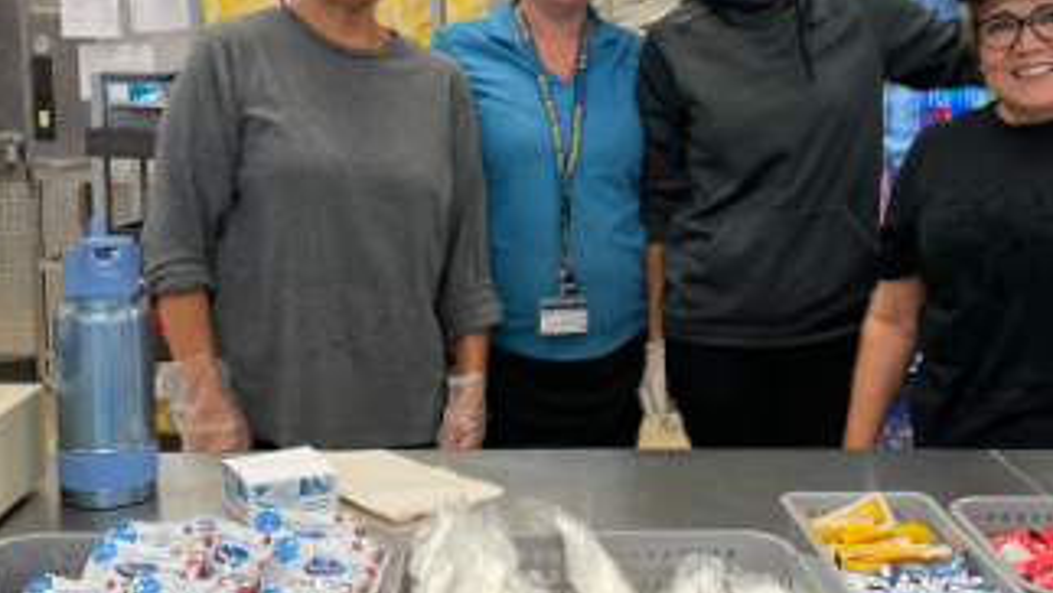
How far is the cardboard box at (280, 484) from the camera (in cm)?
142.9
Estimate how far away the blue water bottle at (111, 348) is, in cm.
148.8
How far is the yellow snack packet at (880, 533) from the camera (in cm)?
123.5
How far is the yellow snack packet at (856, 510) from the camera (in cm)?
128.2
